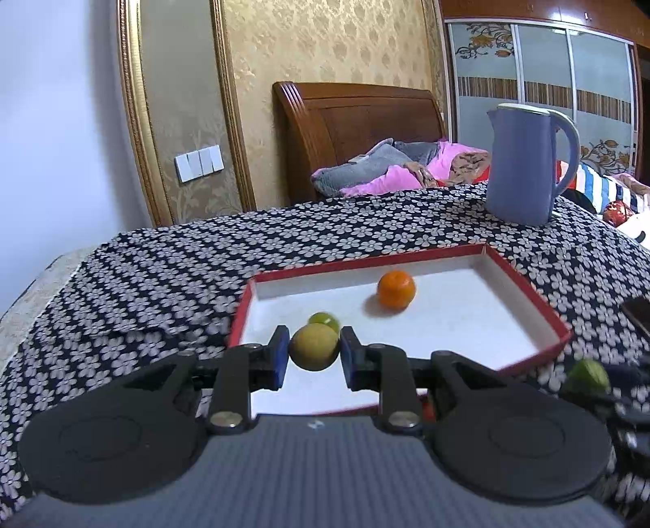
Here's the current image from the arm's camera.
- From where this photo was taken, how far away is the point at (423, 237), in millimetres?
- 475 mm
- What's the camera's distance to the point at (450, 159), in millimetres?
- 1549 mm
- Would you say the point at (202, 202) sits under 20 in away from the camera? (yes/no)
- no
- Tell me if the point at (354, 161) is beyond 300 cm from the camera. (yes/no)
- no
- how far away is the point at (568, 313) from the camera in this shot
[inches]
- 11 in
